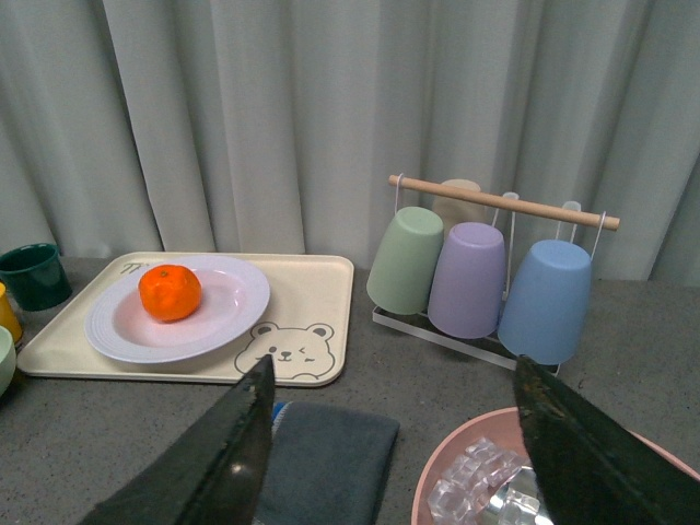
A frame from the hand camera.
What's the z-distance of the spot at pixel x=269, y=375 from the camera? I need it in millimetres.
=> approximately 101 millimetres
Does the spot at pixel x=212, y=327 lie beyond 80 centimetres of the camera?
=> no
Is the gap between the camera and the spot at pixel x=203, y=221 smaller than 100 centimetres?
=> yes
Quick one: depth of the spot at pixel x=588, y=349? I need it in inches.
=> approximately 20.9 inches
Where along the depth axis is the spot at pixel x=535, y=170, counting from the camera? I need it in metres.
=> approximately 0.636 metres
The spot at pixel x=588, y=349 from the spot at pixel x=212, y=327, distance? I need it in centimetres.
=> approximately 47.0 centimetres
